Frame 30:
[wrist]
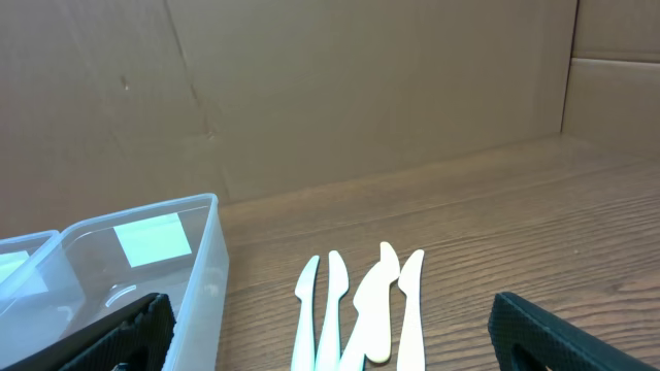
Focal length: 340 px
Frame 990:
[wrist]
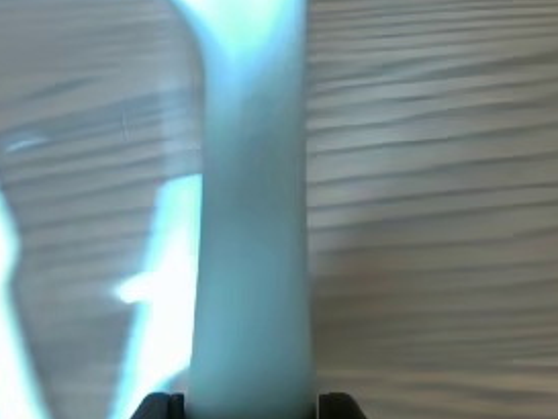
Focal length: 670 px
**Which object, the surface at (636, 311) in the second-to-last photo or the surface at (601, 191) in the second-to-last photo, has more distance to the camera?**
surface at (601, 191) in the second-to-last photo

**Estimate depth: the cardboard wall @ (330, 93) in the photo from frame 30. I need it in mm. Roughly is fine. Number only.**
575

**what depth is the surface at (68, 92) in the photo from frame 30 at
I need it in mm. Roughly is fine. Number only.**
519

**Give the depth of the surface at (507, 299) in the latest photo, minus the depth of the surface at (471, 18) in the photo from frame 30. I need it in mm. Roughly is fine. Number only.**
-294

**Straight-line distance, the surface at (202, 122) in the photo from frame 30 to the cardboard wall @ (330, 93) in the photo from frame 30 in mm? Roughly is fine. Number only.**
223

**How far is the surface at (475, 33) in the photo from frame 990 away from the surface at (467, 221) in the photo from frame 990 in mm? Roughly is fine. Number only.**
73

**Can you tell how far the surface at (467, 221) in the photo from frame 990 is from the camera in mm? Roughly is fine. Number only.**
261

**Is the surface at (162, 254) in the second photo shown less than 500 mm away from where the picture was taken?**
Yep

